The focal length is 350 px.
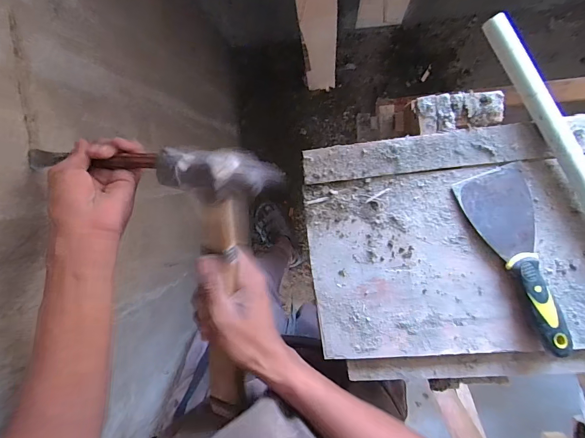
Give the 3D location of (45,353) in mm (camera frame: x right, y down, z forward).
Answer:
(-212, 116, 298)

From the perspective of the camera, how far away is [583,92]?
0.591 metres

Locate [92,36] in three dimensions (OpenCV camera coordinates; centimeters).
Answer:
(-31.0, -28.3, 53.8)

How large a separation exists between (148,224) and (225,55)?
29.77 inches

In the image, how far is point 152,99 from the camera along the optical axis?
699 millimetres

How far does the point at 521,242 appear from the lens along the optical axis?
0.363m

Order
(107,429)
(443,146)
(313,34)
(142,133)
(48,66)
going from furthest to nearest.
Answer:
(313,34) > (142,133) > (107,429) > (48,66) > (443,146)

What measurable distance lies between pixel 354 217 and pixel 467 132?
0.146 m

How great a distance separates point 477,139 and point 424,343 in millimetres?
228

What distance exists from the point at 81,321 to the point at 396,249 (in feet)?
1.043

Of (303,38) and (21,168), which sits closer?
(21,168)

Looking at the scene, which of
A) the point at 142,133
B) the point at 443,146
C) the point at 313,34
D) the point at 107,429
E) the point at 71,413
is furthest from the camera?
the point at 313,34

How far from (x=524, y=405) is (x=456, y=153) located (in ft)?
4.153

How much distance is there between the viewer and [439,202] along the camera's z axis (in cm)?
37.5

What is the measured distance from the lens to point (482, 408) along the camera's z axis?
4.545 ft

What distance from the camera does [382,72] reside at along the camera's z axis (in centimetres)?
129.3

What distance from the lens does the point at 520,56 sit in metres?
0.326

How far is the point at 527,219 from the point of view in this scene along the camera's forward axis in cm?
36.2

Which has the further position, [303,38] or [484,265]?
[303,38]

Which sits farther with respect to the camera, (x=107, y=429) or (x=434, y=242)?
(x=107, y=429)

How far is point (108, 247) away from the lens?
1.058 ft

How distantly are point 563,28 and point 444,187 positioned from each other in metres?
1.305

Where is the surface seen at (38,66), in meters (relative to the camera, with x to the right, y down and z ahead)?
(-0.312, -0.188, 0.427)
